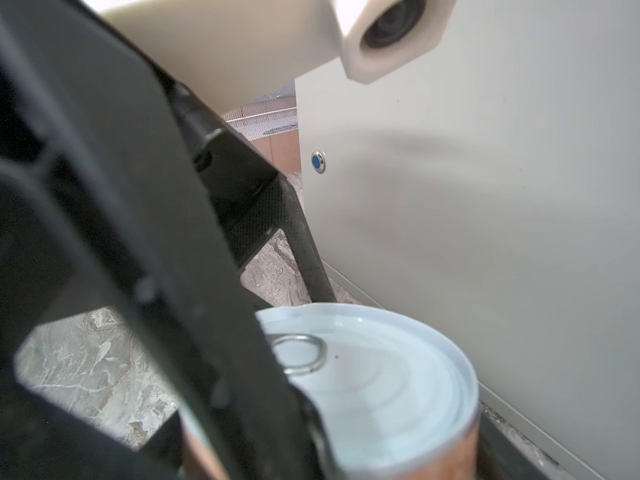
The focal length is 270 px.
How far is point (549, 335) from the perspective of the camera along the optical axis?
0.202 m

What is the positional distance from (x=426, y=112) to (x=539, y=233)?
11.7 centimetres

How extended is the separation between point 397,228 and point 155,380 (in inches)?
12.33

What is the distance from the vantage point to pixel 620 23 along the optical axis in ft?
0.411

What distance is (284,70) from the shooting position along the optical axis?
8.2 centimetres

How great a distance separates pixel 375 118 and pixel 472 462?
0.250 metres

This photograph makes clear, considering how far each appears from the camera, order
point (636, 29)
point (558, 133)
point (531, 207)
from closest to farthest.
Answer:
1. point (636, 29)
2. point (558, 133)
3. point (531, 207)

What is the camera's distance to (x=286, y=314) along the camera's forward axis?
0.335 feet

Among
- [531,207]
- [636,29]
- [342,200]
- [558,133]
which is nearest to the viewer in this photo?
[636,29]

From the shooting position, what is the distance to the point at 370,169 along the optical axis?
285mm

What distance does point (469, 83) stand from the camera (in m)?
0.183

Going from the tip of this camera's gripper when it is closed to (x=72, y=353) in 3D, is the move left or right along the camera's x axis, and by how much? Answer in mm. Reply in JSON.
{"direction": "left", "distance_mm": 309}

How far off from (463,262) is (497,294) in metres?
0.034

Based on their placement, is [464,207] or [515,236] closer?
[515,236]

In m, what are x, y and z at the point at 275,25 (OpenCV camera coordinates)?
(-0.011, -0.052, 0.069)

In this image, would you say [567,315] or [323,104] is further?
[323,104]

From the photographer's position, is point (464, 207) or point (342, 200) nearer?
point (464, 207)

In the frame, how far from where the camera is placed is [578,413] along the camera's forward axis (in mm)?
207

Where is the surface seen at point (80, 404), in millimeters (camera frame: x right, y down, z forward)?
(-253, 164, 290)

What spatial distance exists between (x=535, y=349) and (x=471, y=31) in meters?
0.227

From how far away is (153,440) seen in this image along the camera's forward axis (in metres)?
0.065

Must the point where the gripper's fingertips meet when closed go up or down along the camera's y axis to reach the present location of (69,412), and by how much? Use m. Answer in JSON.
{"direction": "up", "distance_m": 0.022}

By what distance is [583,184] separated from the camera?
157mm

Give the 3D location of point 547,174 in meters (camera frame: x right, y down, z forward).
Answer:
(0.144, -0.039, 0.168)

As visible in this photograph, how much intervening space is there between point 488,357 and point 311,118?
1.004 feet

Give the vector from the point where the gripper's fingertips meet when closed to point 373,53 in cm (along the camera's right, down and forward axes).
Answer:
(1.6, -10.0, -1.8)

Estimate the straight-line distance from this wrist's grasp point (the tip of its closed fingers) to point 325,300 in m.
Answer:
0.032
